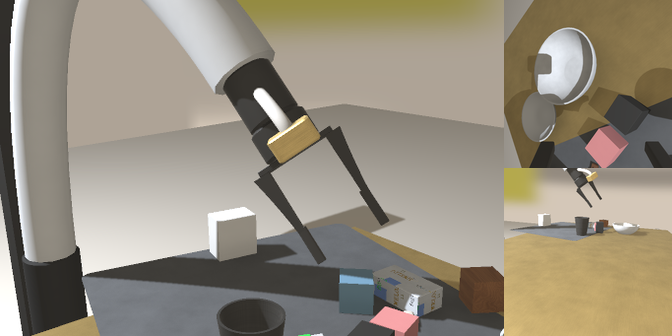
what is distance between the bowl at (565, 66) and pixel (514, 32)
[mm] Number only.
246
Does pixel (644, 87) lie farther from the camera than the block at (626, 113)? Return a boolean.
true
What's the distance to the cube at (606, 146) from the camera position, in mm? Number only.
230
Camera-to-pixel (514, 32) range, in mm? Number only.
468
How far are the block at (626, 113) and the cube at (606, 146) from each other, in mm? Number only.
63
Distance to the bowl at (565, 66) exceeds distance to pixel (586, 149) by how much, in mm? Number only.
93
